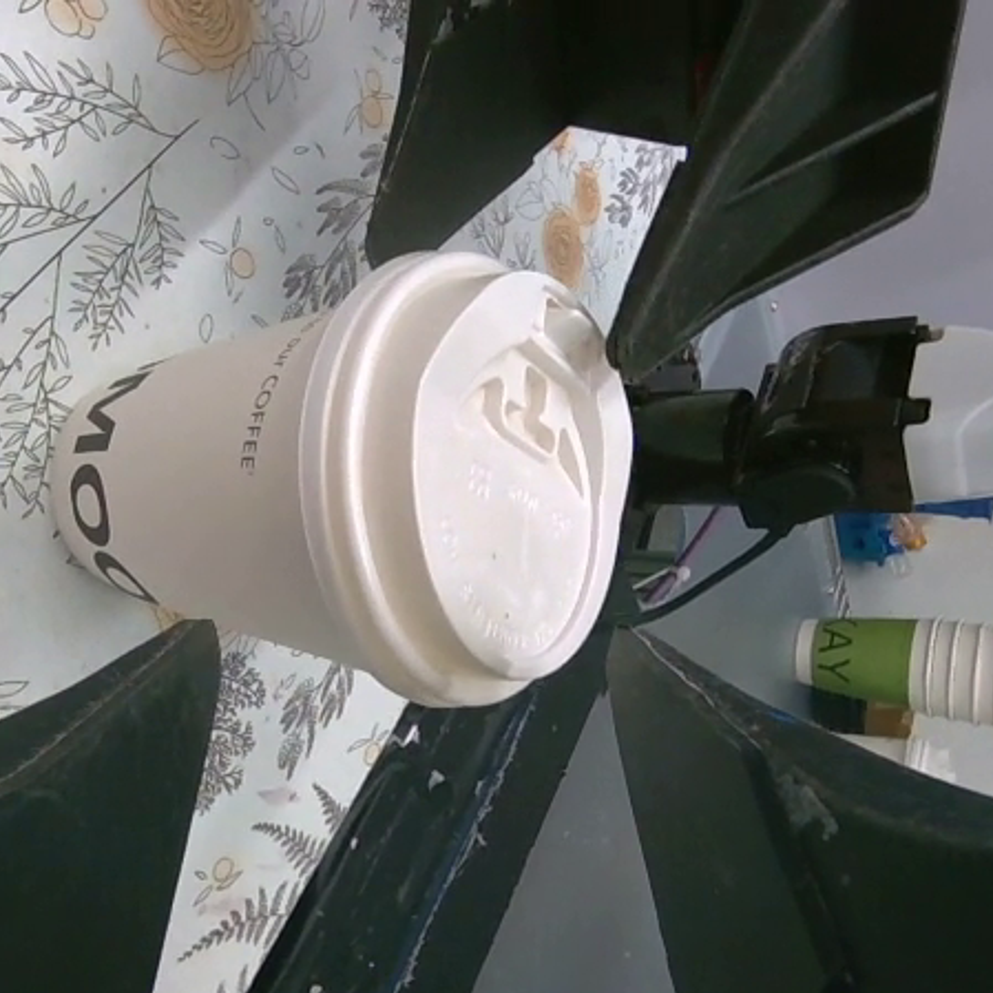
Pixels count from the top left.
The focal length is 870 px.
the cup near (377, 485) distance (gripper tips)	0.029 metres
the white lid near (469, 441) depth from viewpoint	0.151 metres
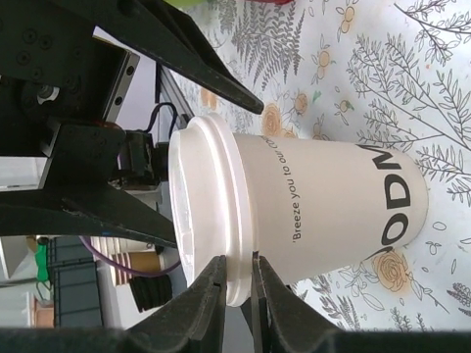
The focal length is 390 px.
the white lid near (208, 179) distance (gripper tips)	0.035 metres
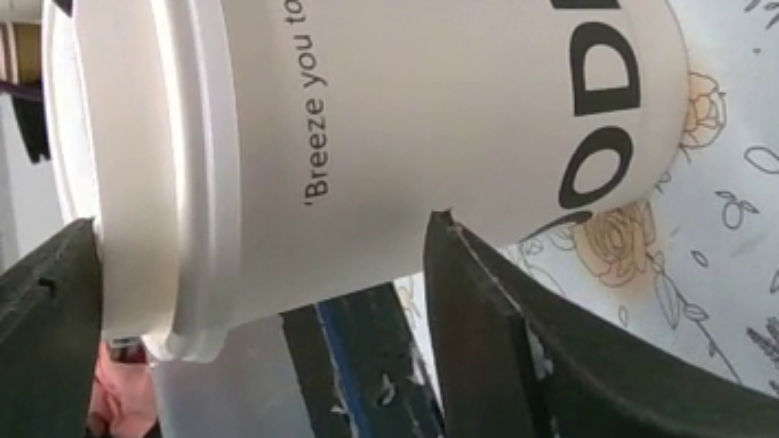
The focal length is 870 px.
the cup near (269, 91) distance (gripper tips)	0.029 metres
